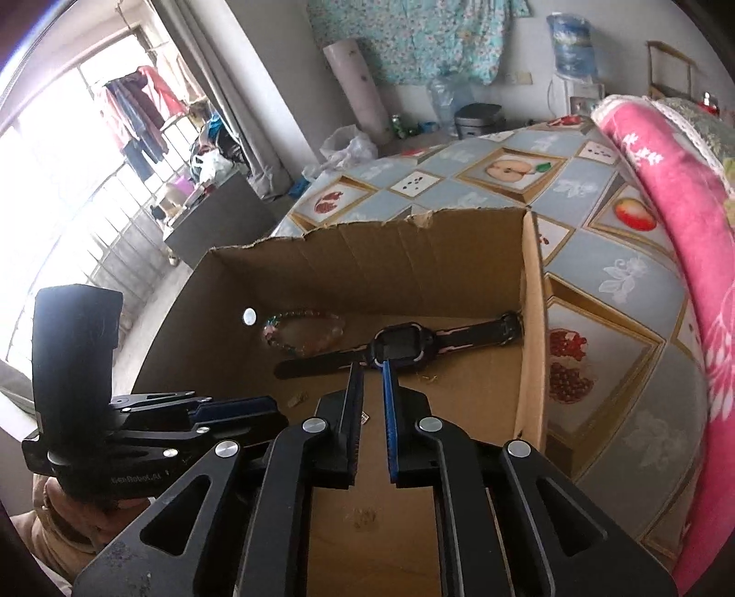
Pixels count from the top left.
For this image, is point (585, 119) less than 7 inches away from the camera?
no
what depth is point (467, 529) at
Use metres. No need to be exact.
0.04
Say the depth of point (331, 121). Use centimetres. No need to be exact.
157
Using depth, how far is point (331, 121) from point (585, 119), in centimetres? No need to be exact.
165
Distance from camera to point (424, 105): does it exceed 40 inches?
yes
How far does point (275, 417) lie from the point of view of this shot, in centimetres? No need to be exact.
14
